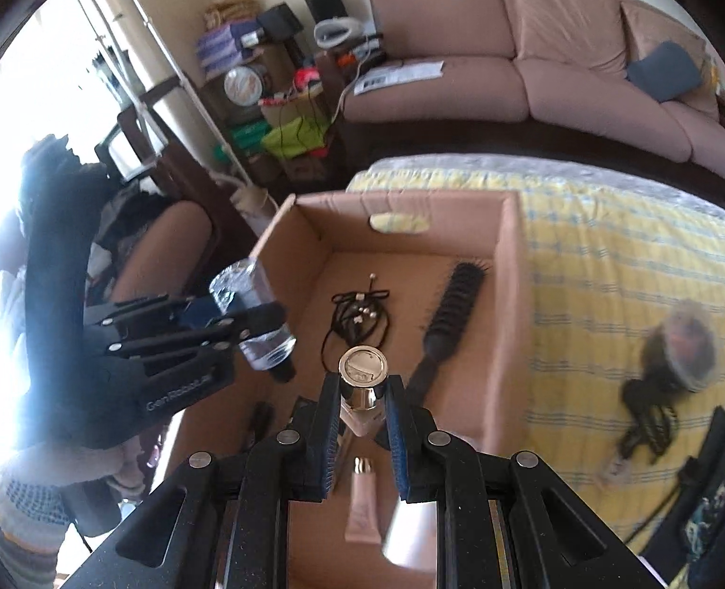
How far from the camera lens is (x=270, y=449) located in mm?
67

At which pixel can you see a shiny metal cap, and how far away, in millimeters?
[364,371], 110 millimeters

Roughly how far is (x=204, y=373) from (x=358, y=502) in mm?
162

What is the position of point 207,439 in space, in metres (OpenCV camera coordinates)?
(-0.131, 0.121, 0.197)

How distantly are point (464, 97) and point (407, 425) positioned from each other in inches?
35.51

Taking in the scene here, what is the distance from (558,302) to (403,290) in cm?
15.8

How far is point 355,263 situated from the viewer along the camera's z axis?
33.5 centimetres

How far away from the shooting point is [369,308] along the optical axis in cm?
28.5

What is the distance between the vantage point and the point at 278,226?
0.906 ft

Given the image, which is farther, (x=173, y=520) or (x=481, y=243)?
(x=481, y=243)

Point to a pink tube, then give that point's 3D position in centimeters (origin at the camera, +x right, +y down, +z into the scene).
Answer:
(364, 503), at (0.1, 15.7, 17.8)

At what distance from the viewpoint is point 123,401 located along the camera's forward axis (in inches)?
2.70

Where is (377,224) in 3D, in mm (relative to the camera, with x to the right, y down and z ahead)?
(15, -73, 294)

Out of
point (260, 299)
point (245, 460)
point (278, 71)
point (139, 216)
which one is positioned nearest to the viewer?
point (245, 460)

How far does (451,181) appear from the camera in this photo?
0.376 metres

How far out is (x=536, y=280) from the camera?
25.3cm

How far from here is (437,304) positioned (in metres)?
0.273

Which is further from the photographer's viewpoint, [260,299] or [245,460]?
[260,299]

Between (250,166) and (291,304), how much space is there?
1026mm

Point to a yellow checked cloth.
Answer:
(629, 276)

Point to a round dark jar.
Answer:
(688, 354)
